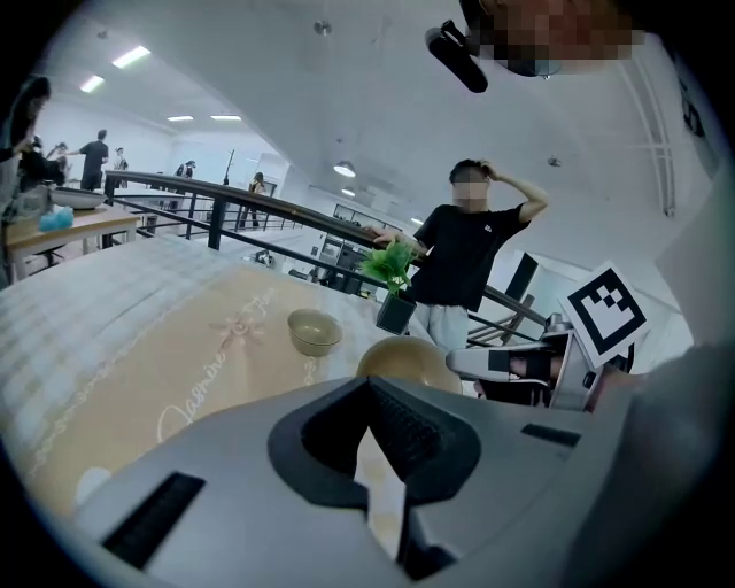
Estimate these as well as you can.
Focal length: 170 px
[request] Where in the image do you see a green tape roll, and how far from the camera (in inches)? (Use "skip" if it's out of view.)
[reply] skip
